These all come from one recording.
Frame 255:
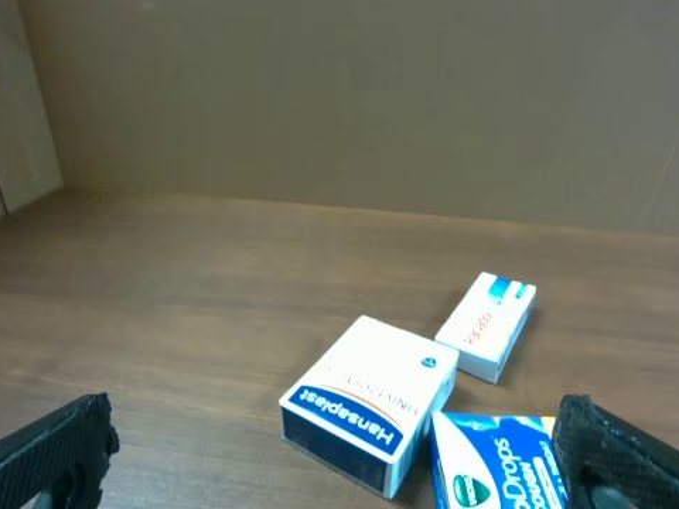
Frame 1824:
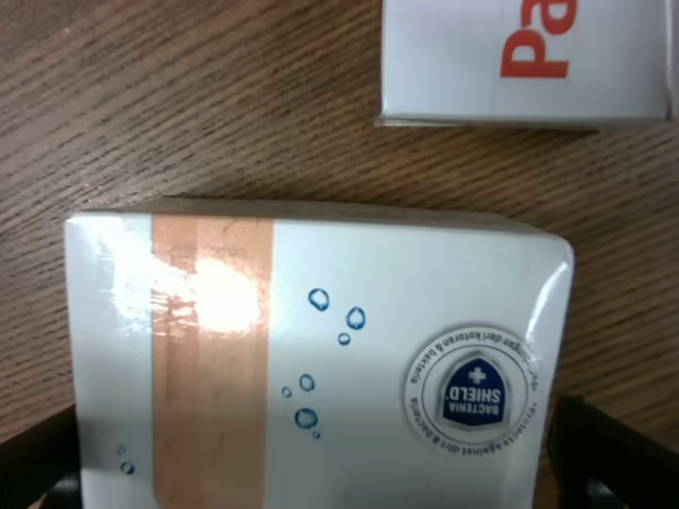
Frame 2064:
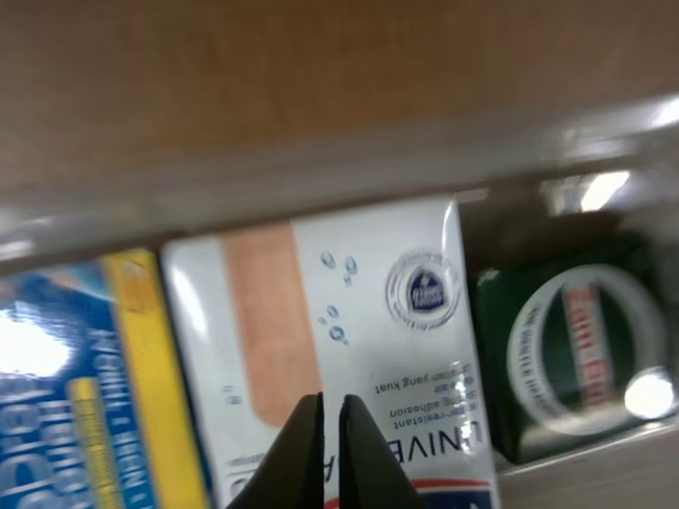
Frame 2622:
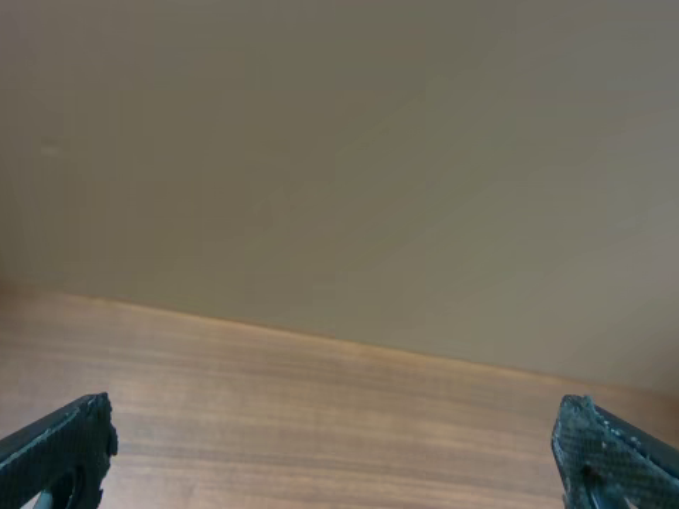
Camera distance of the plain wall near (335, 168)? About 59.9 centimetres from the camera.
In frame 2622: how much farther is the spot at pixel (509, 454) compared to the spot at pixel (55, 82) by 11.0 centimetres
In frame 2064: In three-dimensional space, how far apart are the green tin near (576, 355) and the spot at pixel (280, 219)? 10.7 centimetres or so.
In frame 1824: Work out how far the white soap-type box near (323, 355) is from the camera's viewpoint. Roughly 7.2 centimetres.
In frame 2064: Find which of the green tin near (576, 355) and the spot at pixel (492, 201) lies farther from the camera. The more distant is the spot at pixel (492, 201).
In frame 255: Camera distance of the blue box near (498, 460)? Approximately 25.4 centimetres.
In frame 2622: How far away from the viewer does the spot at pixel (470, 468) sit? 62.6 centimetres from the camera.
